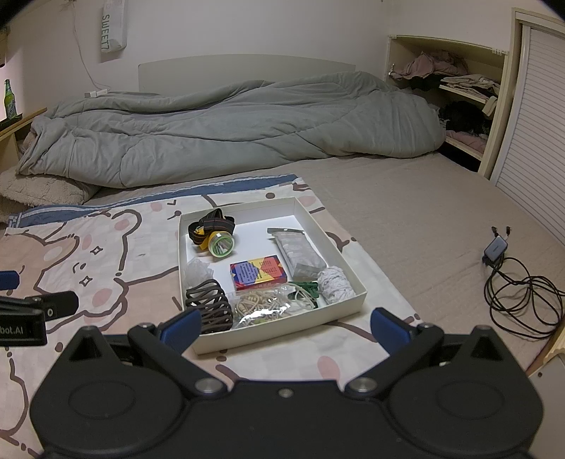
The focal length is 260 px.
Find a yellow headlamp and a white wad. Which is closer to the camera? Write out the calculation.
Yellow headlamp: at (215, 236), depth ≈ 48.2 cm
White wad: at (335, 284), depth ≈ 41.0 cm
Comparison: 41.0 < 48.2
Closer: white wad
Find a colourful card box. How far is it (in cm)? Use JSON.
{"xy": [257, 275], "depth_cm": 44.8}
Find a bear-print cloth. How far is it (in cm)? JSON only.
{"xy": [88, 268], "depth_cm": 45.3}
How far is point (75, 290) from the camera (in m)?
0.41
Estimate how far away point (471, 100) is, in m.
1.05
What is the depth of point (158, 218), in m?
0.58
